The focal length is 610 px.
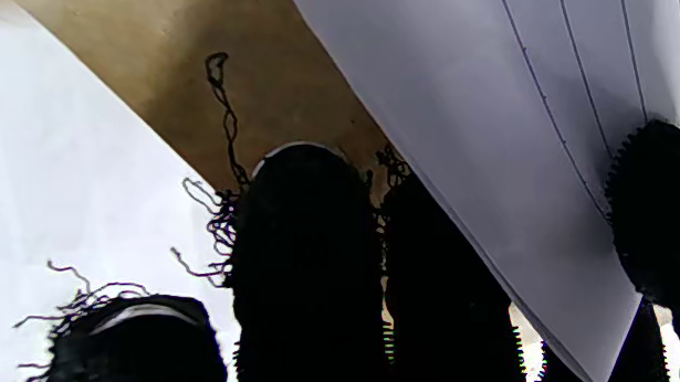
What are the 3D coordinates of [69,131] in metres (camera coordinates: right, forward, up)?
(-0.174, 0.445, 0.039)

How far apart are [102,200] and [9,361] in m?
0.13

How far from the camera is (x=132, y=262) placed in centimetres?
47.8

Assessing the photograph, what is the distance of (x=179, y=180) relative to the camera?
1.540ft

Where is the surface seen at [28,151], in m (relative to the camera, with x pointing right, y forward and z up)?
(-0.198, 0.443, 0.025)

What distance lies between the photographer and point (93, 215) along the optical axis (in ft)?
1.52

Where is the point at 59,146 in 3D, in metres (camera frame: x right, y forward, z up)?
(-0.181, 0.446, 0.029)

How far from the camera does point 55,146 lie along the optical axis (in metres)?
0.45

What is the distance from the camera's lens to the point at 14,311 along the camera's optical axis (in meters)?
0.47

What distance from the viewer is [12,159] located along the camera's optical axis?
17.43 inches

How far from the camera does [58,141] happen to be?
44.6cm

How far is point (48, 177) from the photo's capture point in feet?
1.48

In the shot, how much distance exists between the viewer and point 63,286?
1.546ft
